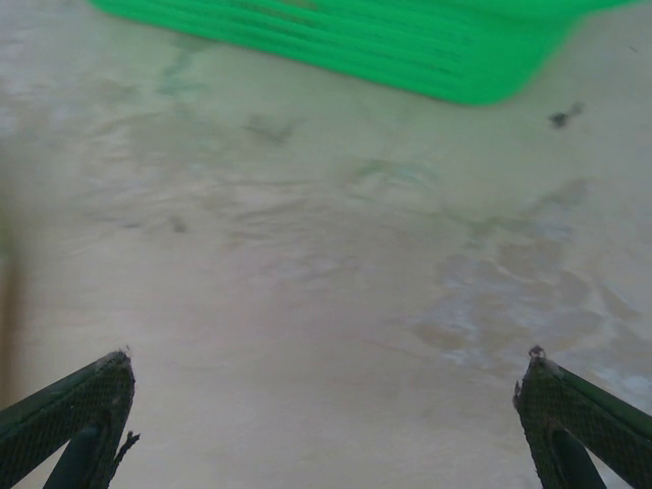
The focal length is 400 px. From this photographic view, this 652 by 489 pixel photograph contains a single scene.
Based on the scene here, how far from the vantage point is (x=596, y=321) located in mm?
175

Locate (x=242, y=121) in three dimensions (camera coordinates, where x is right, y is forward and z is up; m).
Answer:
(-0.047, 0.235, 0.071)

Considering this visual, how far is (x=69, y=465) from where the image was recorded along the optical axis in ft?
0.252

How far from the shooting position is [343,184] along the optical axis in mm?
213

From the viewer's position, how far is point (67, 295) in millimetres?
205

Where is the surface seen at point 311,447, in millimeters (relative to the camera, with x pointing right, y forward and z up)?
(-5, 168, -86)

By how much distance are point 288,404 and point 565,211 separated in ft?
0.527

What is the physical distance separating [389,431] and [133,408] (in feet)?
0.376

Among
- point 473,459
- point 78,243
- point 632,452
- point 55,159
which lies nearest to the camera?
point 632,452

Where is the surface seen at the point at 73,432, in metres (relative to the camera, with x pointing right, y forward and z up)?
(-0.047, 0.074, -0.036)

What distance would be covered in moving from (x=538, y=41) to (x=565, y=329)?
12.4 centimetres

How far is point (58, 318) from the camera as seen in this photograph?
200mm

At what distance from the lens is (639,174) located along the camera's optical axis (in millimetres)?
199

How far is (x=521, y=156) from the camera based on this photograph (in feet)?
0.684

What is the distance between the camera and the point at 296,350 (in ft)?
0.600

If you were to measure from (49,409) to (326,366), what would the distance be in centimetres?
12.4

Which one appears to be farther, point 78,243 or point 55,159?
point 55,159

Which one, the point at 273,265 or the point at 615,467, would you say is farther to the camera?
the point at 273,265

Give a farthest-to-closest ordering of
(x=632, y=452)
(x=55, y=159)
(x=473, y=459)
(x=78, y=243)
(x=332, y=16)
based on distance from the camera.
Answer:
(x=55, y=159), (x=78, y=243), (x=332, y=16), (x=473, y=459), (x=632, y=452)

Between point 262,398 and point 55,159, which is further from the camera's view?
point 55,159

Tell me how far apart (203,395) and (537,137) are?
21.2 centimetres

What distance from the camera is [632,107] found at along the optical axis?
213mm

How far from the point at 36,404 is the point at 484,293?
16.9 centimetres
